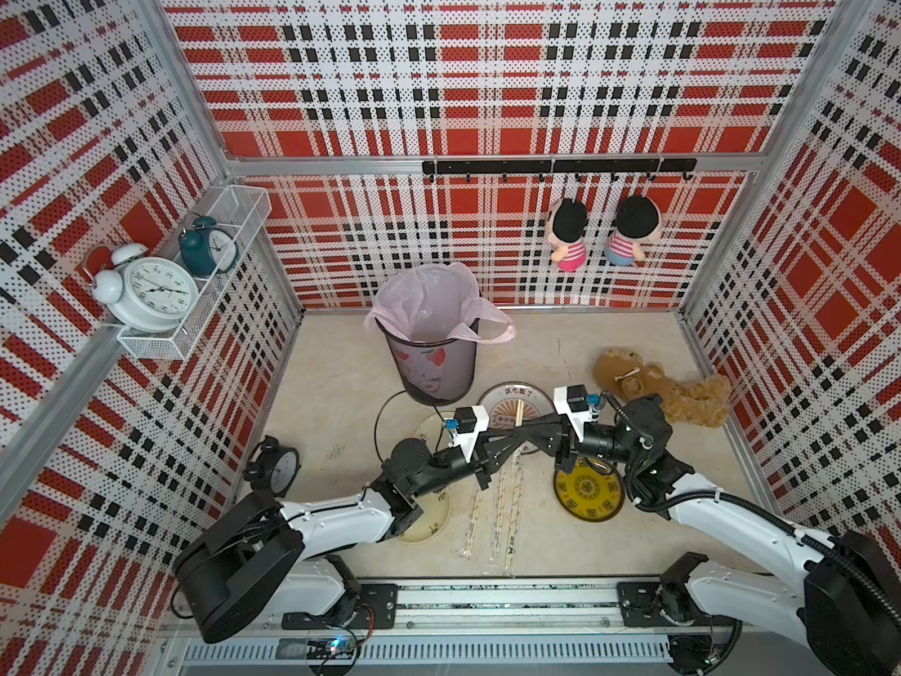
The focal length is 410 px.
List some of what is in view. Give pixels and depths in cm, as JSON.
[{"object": "teal alarm clock", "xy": [206, 250], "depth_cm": 72.5}, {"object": "black alarm clock", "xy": [271, 467], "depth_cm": 82.5}]
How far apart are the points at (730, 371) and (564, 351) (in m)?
0.433
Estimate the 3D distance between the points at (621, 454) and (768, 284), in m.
0.615
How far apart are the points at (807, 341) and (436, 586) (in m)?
0.882
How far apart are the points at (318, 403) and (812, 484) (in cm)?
110.3
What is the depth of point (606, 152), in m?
0.917
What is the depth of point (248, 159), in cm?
89.3
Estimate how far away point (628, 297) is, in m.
1.259
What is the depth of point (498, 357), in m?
1.117
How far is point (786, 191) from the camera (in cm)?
88.6
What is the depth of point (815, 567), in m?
0.429
